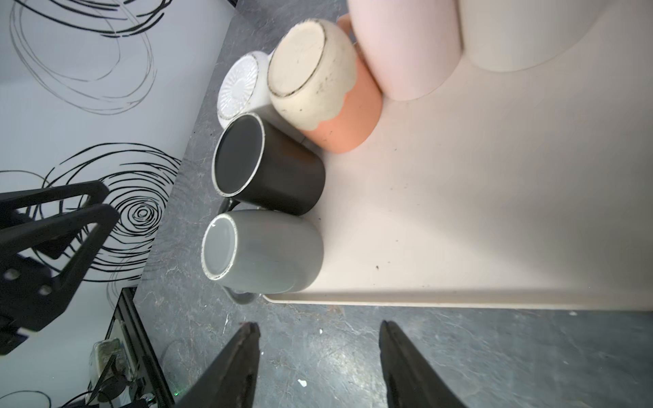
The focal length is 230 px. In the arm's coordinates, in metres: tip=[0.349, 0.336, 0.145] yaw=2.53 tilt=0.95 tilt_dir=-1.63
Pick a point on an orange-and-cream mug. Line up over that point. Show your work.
Orange-and-cream mug: at (325, 94)
Spot straight below the gripper: (401, 305)
Gap right in the image ~ -0.023 m
Gap up in the image ~ 0.155 m
Image right, in the arm's axes = (cos(yaw), sin(yaw)) = (cos(2.53), sin(2.53)) = (-0.819, 0.574)
Image up, in the arm's axes = (-sin(yaw), cos(yaw)) = (-0.574, -0.819)
Move = gap right * image right + gap up * image up = -0.023 * (-0.819, 0.574) + 0.155 * (-0.574, -0.819) = (-0.070, -0.140) m
Goal = tip + move = (0.349, 0.336) + (-0.070, -0.140) = (0.279, 0.196) m
Distance to move = sqrt((-0.070)**2 + (-0.140)**2) = 0.157 m
Lined up to begin with (within 0.02 m)? 0.157 >= 0.02, so no
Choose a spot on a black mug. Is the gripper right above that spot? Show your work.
Black mug: at (266, 172)
Spot straight below the gripper: (401, 305)
Gap right in the image ~ -0.083 m
Gap up in the image ~ 0.104 m
Image right, in the arm's axes = (cos(yaw), sin(yaw)) = (cos(2.53), sin(2.53)) = (-0.819, 0.574)
Image up, in the arm's axes = (-sin(yaw), cos(yaw)) = (-0.574, -0.819)
Move = gap right * image right + gap up * image up = -0.083 * (-0.819, 0.574) + 0.104 * (-0.574, -0.819) = (0.008, -0.133) m
Goal = tip + move = (0.349, 0.336) + (0.008, -0.133) = (0.357, 0.203) m
Distance to move = sqrt(0.008**2 + (-0.133)**2) = 0.133 m
Lined up (within 0.02 m)? 0.133 >= 0.02, so no
